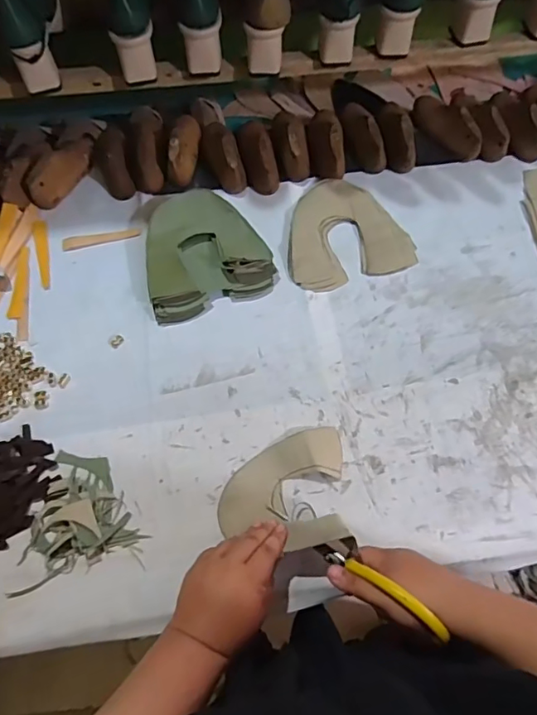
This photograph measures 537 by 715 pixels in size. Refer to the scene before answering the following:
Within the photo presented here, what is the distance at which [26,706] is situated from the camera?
1.165 meters

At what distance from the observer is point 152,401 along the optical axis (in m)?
0.634

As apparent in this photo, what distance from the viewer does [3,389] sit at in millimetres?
642

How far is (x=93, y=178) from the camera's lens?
2.563 feet

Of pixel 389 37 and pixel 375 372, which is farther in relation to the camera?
pixel 389 37

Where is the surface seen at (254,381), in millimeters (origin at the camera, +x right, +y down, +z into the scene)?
(-17, 31, 644)

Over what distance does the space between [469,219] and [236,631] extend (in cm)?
62.1

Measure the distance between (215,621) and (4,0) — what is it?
0.728 meters

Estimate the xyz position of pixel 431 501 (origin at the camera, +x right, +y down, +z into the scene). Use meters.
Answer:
(0.185, 0.164, 0.574)

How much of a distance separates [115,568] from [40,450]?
172 mm

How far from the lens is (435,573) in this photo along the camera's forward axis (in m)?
0.459

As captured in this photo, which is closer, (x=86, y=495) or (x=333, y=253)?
(x=86, y=495)

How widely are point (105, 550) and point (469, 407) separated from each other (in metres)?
0.457

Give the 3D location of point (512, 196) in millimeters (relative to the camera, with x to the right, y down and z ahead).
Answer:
(362, -239, 750)

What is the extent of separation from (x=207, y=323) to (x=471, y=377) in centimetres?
34.6

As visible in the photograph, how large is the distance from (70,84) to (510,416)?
741mm

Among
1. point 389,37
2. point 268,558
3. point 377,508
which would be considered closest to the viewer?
point 268,558

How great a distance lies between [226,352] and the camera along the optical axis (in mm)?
659

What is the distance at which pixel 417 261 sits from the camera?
0.714 m

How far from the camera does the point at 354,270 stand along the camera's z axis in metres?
0.705

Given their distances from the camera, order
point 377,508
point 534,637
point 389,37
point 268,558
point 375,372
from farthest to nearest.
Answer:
1. point 389,37
2. point 375,372
3. point 377,508
4. point 268,558
5. point 534,637

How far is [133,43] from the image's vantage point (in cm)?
67.1

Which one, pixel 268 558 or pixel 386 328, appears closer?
pixel 268 558
